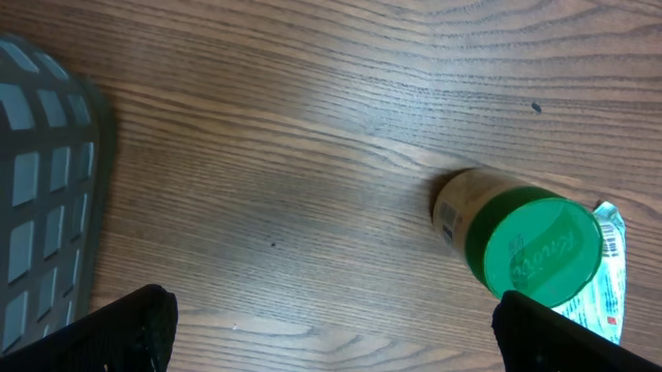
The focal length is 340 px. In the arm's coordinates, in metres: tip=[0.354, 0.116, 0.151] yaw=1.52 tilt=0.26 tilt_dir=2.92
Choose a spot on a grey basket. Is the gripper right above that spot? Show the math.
Grey basket: pixel (54, 106)
Where the gripper would land: (321, 189)
Error right in the picture ≈ -0.130 m
Error up in the picture ≈ 0.056 m
Picture right, in the arm's axes = (cos(yaw), sin(yaw)) = (cos(1.52), sin(1.52)) = (0.051, 0.999)
Picture up, in the arm's axes = (-sin(yaw), cos(yaw)) = (-0.999, 0.051)
Move = error right * picture right + error up * picture up = -0.130 * (0.051, 0.999) + 0.056 * (-0.999, 0.051) = (-0.063, -0.127) m
Target = tip + move = (0.354, 0.116) + (-0.063, -0.127) = (0.291, -0.011) m
Distance to move = sqrt((-0.063)^2 + (-0.127)^2) = 0.142 m
Lined up (within 0.02 m)? 0.142 >= 0.02, so no
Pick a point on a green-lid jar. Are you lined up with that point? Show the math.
Green-lid jar: pixel (524, 236)
Where the gripper would land: (321, 189)
Error right in the picture ≈ 0.105 m
Error up in the picture ≈ -0.007 m
Picture right, in the arm's axes = (cos(yaw), sin(yaw)) = (cos(1.52), sin(1.52)) = (0.051, 0.999)
Picture up, in the arm's axes = (-sin(yaw), cos(yaw)) = (-0.999, 0.051)
Move = error right * picture right + error up * picture up = 0.105 * (0.051, 0.999) + (-0.007) * (-0.999, 0.051) = (0.012, 0.105) m
Target = tip + move = (0.354, 0.116) + (0.012, 0.105) = (0.366, 0.221) m
Distance to move = sqrt(0.012^2 + 0.105^2) = 0.106 m
Lined up (within 0.02 m)? 0.106 >= 0.02, so no
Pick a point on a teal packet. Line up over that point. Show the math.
Teal packet: pixel (594, 309)
Where the gripper would land: (321, 189)
Error right in the picture ≈ 0.205 m
Error up in the picture ≈ -0.086 m
Picture right, in the arm's axes = (cos(yaw), sin(yaw)) = (cos(1.52), sin(1.52)) = (0.051, 0.999)
Picture up, in the arm's axes = (-sin(yaw), cos(yaw)) = (-0.999, 0.051)
Move = error right * picture right + error up * picture up = 0.205 * (0.051, 0.999) + (-0.086) * (-0.999, 0.051) = (0.096, 0.200) m
Target = tip + move = (0.354, 0.116) + (0.096, 0.200) = (0.450, 0.316) m
Distance to move = sqrt(0.096^2 + 0.200^2) = 0.222 m
Lined up before the move (within 0.02 m)? 0.222 >= 0.02, so no
